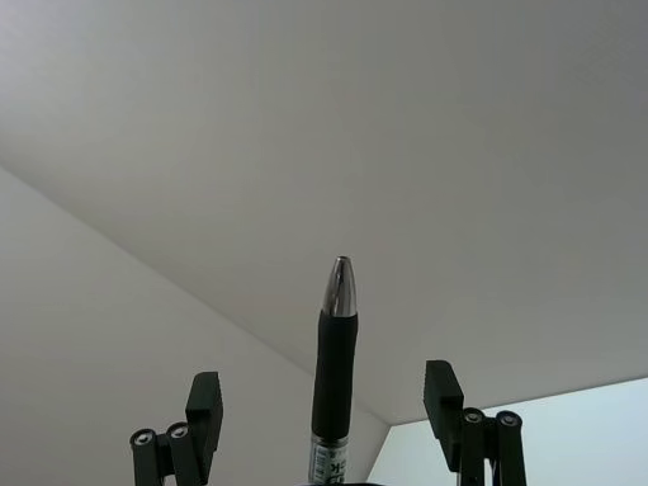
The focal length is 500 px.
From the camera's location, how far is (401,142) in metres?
0.366

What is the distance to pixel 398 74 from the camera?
32.4 centimetres

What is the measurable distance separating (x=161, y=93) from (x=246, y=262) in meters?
0.239

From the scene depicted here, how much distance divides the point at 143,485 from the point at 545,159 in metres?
0.295

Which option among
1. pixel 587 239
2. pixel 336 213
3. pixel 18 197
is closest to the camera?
pixel 587 239

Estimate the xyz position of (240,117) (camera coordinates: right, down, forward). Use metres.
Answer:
(-0.071, -0.107, 0.421)

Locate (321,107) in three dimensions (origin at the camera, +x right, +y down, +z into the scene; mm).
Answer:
(-2, -102, 374)

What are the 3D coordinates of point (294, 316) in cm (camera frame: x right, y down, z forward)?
(-3.9, 9.8, 66.9)

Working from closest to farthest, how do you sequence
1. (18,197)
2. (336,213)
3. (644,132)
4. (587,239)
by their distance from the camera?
(644,132) < (587,239) < (336,213) < (18,197)

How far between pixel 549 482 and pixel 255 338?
48.2 centimetres

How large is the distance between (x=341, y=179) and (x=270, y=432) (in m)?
0.514

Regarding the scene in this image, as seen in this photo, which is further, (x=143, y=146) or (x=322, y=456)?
(x=143, y=146)

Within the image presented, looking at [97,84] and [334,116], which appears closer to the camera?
[334,116]

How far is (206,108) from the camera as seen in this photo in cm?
43.0

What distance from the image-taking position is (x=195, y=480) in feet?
0.424

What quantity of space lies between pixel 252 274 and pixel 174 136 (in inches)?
8.45

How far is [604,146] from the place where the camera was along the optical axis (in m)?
0.299

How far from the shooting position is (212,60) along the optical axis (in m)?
0.385

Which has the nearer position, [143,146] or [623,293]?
[623,293]

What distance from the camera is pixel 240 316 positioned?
75.9 cm

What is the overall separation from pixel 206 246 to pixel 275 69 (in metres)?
0.314

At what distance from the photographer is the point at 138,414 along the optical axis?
0.714 metres

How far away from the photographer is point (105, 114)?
49.6 cm
